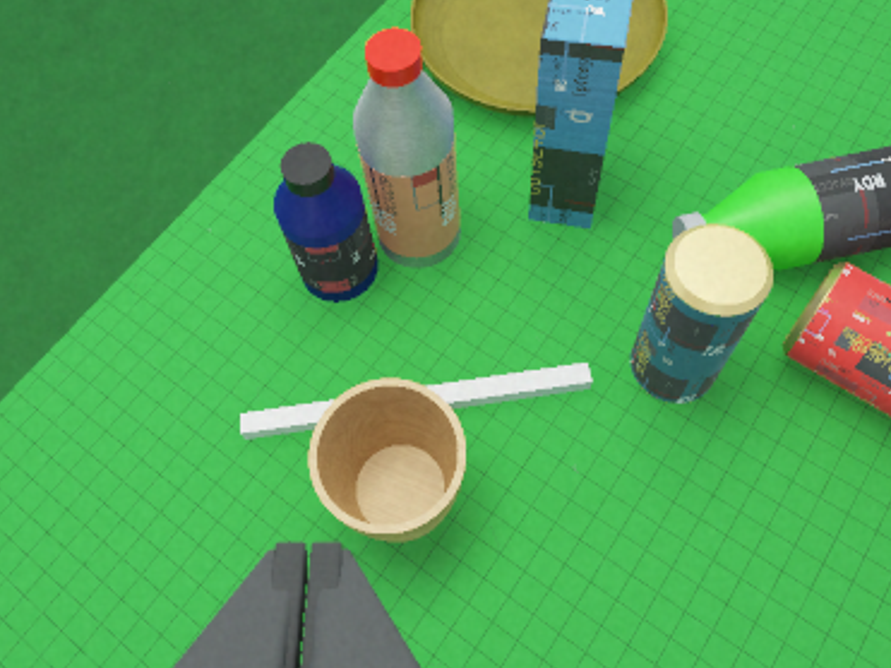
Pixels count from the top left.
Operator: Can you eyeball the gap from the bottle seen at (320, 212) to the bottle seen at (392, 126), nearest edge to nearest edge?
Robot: 0.5 cm
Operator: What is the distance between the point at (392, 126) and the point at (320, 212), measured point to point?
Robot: 7.1 cm
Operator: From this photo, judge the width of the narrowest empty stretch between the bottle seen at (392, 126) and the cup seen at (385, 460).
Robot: 11.3 cm
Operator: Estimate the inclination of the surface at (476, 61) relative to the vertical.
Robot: 90 degrees
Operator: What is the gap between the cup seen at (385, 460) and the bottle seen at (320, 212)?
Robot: 9.4 cm
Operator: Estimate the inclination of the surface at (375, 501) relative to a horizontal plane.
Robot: 1 degree
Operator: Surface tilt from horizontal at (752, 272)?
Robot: 2 degrees
